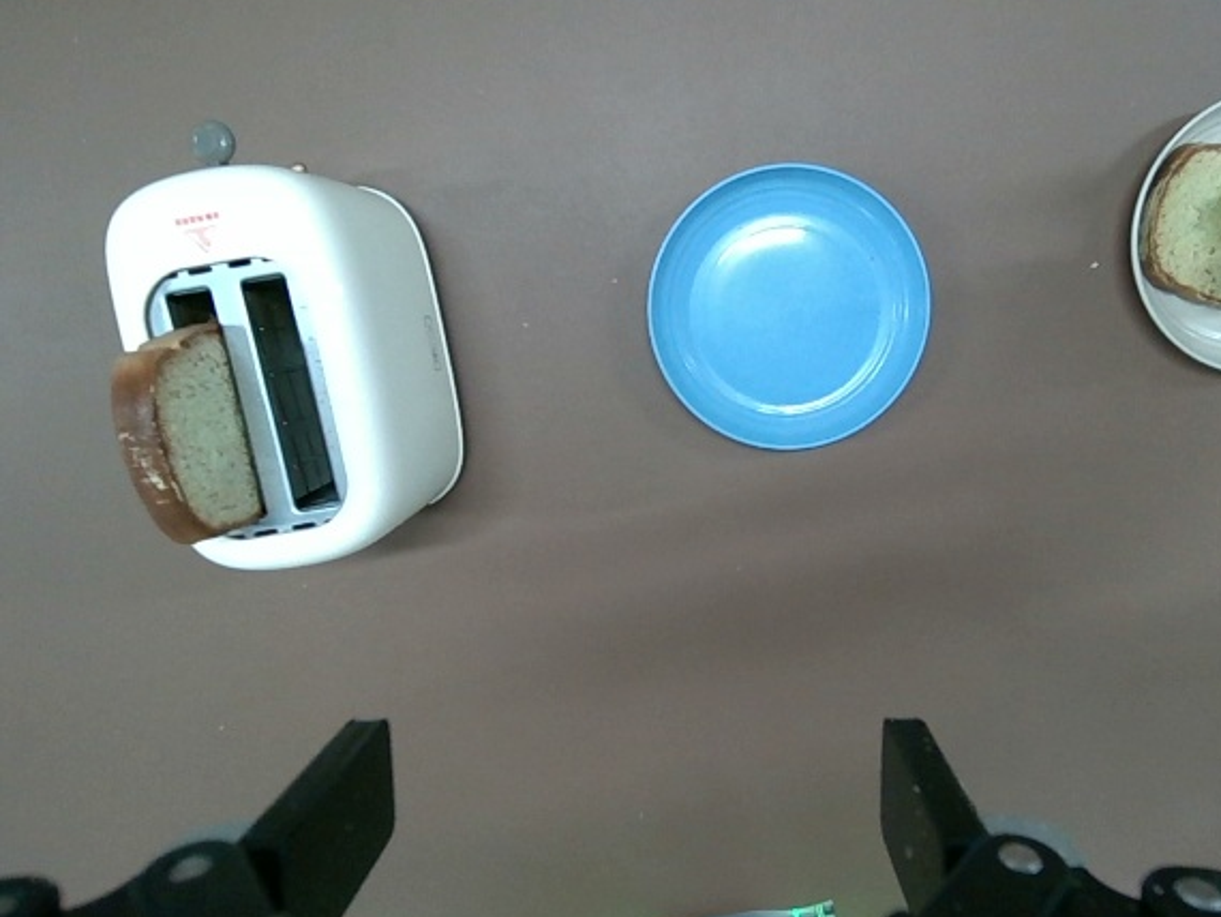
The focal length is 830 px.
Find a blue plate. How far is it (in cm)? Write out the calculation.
Location: (787, 294)
Edge pixels: (688, 407), (889, 206)
Span in the image = sqrt((889 - 688)^2 + (407 - 206)^2) = 284 px
Physical span: about 20.0 cm
Depth = focal length * physical span / span in the image = 830 * 20.0 / 284 = 58.5 cm
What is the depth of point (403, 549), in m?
0.63
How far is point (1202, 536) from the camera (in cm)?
63.4
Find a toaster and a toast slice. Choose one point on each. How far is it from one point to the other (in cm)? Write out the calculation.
Toaster: at (307, 264), depth: about 44.1 cm
Toast slice: at (174, 393), depth: about 40.1 cm
Gap in the image plane: about 8.4 cm
Depth gap = 44.1 - 40.1 = 4.0 cm
Distance = sqrt(gap in the image plane^2 + depth gap^2) = sqrt(8.4^2 + 4.0^2) = 9.3 cm
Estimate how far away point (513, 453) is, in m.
0.62
